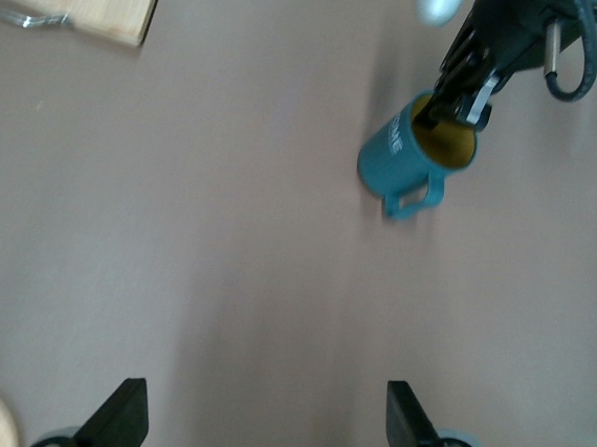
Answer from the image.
**Question:** Does the gap between the lens and pixel (x=308, y=241) exceed 30 centimetres?
**Answer:** Yep

**Question:** Say the depth of pixel (x=161, y=149). I need it in cm.
**Answer:** 38.7

**Question:** Find the distance between pixel (x=257, y=76) and the camera. I need it in cm.
**Answer:** 43.7

**Question:** How far back from the lens is pixel (x=127, y=152) (cm)?
**Answer:** 37.7

**Question:** how far between pixel (x=308, y=241) and pixel (x=383, y=396)
I need it in cm.
**Answer:** 16.9

**Question:** Is pixel (x=456, y=200) less than 30 centimetres from the camera?
**Answer:** Nope

**Question:** Estimate, in the real 3D scene, the distance from pixel (x=161, y=149) to pixel (x=127, y=152). I need it in cm.
**Answer:** 3.1

